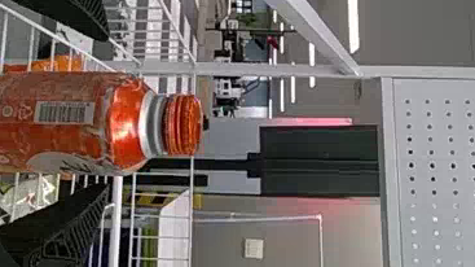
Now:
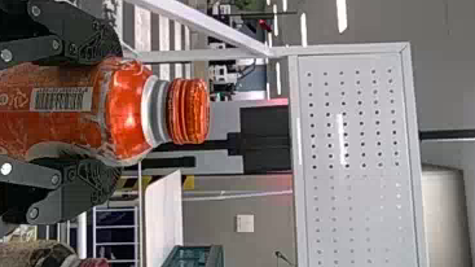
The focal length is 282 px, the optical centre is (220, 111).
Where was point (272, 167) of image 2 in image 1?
[293, 192]
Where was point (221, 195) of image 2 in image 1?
[231, 216]
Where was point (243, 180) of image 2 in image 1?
[257, 202]
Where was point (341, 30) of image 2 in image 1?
[352, 51]
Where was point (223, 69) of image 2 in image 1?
[227, 83]
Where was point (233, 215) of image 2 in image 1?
[242, 239]
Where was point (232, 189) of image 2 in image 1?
[243, 211]
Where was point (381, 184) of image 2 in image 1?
out of view
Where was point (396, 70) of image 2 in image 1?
out of view
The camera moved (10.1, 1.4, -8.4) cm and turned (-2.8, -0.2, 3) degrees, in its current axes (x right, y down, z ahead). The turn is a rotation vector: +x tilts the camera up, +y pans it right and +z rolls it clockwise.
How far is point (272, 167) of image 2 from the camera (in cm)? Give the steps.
Same point in image 1: (293, 192)
Lens distortion: small
Corrected for the turn = (293, 192) rotated by (2.8, 0.2, -3) degrees = (297, 173)
Disparity in x = 297 - 272 = 25 px
Pixels from centre = 297 - 220 = 77 px
Depth = (focal length * move right - pixels from centre * move ahead) / disparity = (282 * 10.1 - 77 * (-8.4)) / 25 = (2848.2 - (-646.8)) / 25 = 3495 / 25 = 139.8 cm
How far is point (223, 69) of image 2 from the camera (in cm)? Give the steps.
Same point in image 1: (227, 83)
Lens distortion: small
Corrected for the turn = (227, 83) rotated by (2.8, 0.2, -3) degrees = (226, 69)
Disparity in x = 226 - 223 = 3 px, too small to triangulate
Estimated depth: about 749.9 cm
